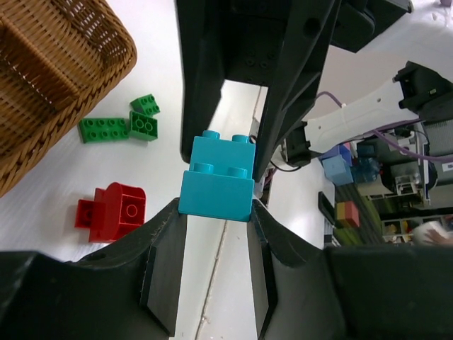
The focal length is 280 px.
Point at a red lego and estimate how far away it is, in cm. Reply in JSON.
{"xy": [115, 212], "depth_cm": 29.0}
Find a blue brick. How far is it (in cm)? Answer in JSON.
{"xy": [217, 182], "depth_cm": 12.5}
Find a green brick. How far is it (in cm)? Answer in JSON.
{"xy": [96, 130], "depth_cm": 35.9}
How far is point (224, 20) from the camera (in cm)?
16.8
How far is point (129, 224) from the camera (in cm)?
29.2
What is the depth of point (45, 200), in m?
0.302
